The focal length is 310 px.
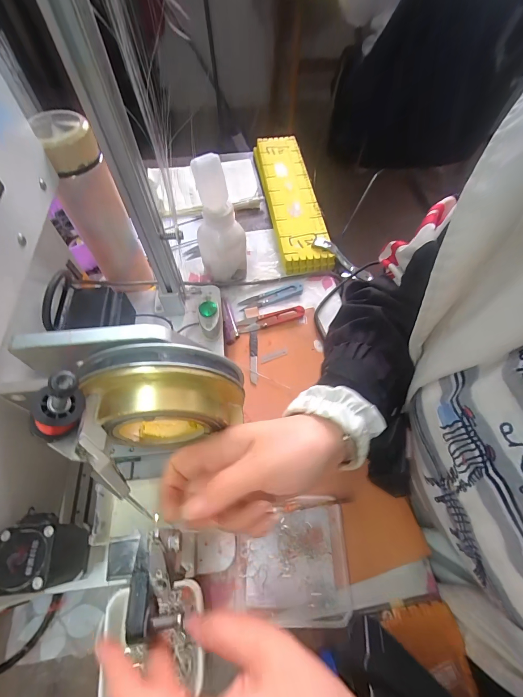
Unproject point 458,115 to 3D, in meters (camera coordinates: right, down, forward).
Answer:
(0.660, -0.780, 1.048)

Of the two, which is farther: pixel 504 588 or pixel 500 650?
pixel 500 650

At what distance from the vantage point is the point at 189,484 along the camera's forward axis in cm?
23.3

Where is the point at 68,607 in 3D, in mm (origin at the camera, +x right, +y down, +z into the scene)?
(-183, 246, 297)

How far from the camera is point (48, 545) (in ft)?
0.75

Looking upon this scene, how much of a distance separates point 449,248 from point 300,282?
29.8 cm

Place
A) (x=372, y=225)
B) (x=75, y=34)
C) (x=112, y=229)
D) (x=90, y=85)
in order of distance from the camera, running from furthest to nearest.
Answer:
1. (x=372, y=225)
2. (x=112, y=229)
3. (x=90, y=85)
4. (x=75, y=34)

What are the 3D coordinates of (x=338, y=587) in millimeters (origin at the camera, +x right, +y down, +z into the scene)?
(74, 230, 301)

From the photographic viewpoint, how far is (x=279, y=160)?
0.61 metres

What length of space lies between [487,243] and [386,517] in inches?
10.89

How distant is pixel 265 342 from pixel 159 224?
198 mm

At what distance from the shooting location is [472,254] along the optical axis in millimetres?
190

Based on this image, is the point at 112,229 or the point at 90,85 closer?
the point at 90,85

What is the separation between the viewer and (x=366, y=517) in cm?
32.6

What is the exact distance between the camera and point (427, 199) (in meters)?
1.54

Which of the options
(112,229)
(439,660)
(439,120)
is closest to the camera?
(439,660)

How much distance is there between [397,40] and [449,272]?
3.403 feet

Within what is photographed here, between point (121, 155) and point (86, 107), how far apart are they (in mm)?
38

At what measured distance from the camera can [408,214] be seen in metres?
1.58

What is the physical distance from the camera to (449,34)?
0.85m

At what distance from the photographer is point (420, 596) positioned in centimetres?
29.8

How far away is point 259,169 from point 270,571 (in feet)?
2.10

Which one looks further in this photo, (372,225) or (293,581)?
(372,225)
